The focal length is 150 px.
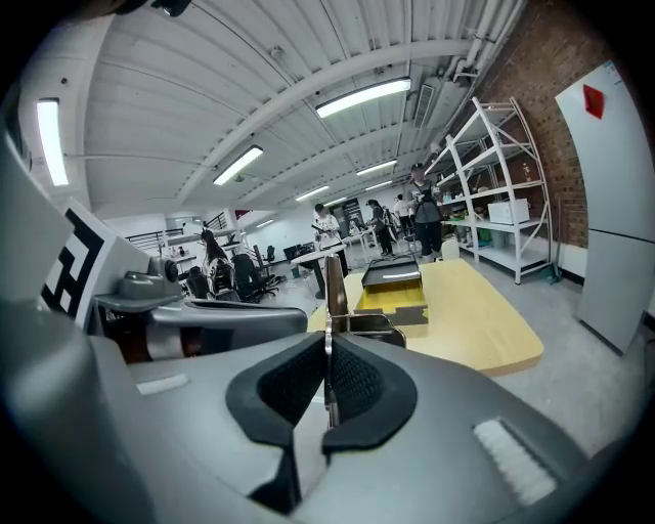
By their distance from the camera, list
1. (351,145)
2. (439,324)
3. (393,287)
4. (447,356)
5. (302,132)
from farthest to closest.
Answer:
1. (351,145)
2. (302,132)
3. (393,287)
4. (439,324)
5. (447,356)

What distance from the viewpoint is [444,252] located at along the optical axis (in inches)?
109.68

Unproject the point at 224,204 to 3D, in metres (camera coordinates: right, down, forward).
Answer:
(-6.061, -3.259, 8.116)

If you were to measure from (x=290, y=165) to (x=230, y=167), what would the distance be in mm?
3540

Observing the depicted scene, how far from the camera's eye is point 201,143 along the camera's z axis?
3390 mm

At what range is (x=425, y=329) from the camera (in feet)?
2.173

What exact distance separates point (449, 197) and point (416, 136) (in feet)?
14.004

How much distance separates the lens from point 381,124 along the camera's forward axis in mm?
5287

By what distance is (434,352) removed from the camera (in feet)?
1.681

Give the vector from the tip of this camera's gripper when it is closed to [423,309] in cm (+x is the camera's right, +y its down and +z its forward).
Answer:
(48.1, 19.6, 56.8)

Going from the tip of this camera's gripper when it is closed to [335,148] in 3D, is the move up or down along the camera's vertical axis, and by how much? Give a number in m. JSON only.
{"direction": "up", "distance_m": 5.251}

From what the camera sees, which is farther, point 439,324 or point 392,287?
point 392,287

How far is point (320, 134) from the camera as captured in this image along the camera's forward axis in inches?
208.98

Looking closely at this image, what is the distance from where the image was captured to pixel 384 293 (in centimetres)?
108.2

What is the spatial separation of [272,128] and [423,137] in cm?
792.5

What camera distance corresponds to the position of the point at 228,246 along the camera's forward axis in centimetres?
781.5

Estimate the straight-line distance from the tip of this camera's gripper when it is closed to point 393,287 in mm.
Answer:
1115

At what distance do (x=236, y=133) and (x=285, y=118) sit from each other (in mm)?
1578

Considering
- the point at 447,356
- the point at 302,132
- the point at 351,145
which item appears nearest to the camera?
the point at 447,356

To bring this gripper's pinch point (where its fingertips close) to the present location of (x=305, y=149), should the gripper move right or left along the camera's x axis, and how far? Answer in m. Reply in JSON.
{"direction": "left", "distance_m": 0.917}

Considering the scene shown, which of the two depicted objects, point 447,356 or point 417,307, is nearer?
point 447,356

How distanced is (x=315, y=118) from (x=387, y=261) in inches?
223.45

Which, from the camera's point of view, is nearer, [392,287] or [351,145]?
[392,287]

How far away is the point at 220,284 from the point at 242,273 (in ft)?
8.616

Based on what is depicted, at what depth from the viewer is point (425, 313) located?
2.226 ft

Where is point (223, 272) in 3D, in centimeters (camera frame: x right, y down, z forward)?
(-283.7, 38.9, 387.2)

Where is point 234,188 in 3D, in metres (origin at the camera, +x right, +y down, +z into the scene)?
(-4.922, -3.772, 7.334)
